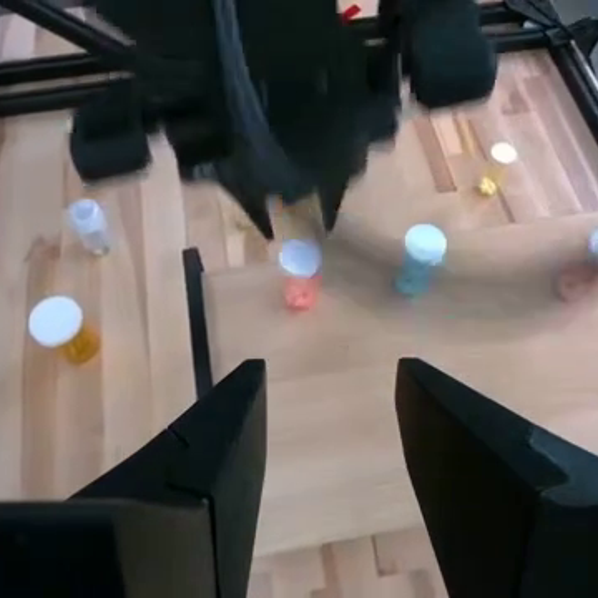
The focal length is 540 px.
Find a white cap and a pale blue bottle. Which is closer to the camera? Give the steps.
White cap: at (53, 324), depth: about 47.4 cm
Pale blue bottle: at (426, 240), depth: about 34.2 cm
Comparison: 34.2 < 47.4
Closer to the camera: pale blue bottle
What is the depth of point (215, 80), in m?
0.23
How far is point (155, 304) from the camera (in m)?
0.55
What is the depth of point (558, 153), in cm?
63.3
